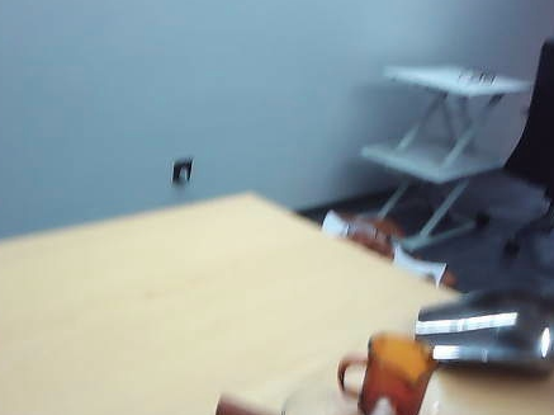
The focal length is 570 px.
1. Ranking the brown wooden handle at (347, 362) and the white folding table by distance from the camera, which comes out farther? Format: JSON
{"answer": "white folding table"}
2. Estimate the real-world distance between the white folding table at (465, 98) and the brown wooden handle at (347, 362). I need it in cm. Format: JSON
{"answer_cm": 265.0}
